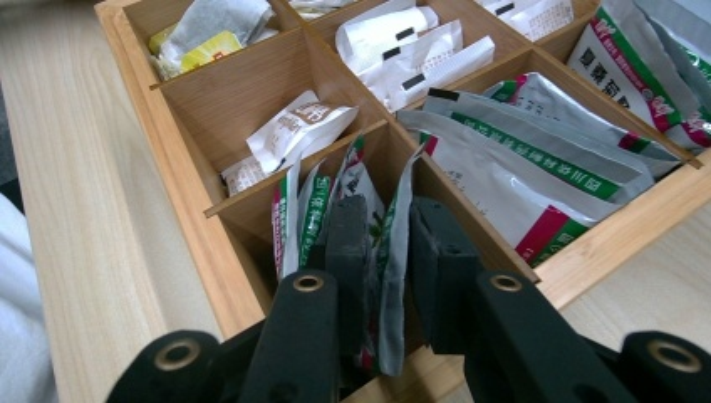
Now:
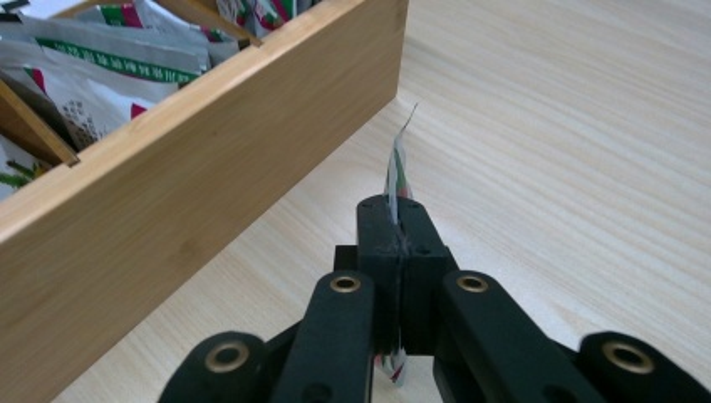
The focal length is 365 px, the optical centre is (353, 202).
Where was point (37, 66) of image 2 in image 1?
[438, 135]
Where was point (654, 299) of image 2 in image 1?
out of view
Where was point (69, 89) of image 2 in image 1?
[457, 161]
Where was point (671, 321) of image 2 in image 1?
out of view
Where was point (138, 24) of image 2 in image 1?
[520, 98]
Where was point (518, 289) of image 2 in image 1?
out of view
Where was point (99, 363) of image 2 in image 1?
out of view
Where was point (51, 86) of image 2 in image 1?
[440, 154]
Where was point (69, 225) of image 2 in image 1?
hidden
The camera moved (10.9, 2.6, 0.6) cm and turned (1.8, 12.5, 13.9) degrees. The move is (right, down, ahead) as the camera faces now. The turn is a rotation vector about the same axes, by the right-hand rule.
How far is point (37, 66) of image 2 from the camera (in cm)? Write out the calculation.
Match in image 1: (438, 135)
Lens distortion: small
With the camera's turn undone = (438, 135) rotated by (-1.8, -12.5, -13.9) degrees = (341, 140)
Shift in x = 341 - 37 = 304 px
Pixels from centre = 341 - 353 = -12 px
Depth = (focal length × move right - pixels from centre × move ahead) / shift = (365 × 10.9 - (-12) × 0.6) / 304 = (3978.5 - (-7.2)) / 304 = 3985.7 / 304 = 13.1 cm
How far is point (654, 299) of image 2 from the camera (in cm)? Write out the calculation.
Match in image 1: out of view, so can't triangulate
Estimated depth ≈ 15.7 cm
